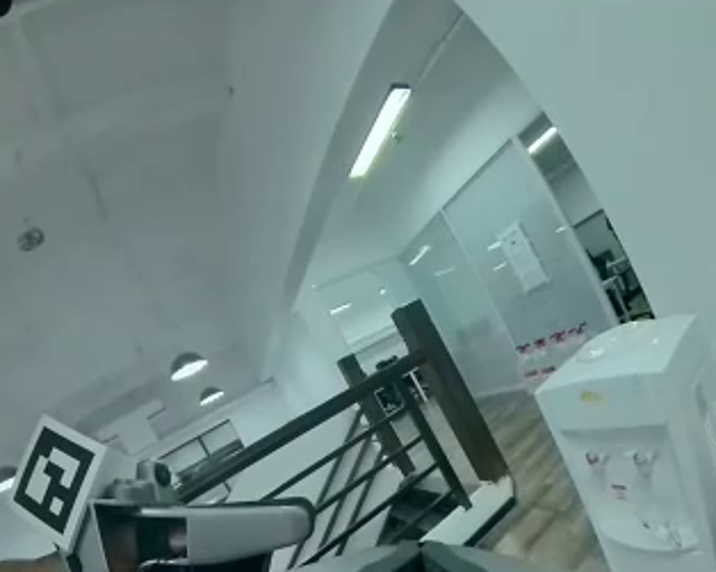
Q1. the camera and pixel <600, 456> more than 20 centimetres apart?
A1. yes

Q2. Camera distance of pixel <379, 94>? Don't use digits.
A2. one hundred seventy-four centimetres

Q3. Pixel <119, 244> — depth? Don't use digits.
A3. three hundred forty-four centimetres

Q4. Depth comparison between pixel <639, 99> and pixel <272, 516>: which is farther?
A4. pixel <639, 99>

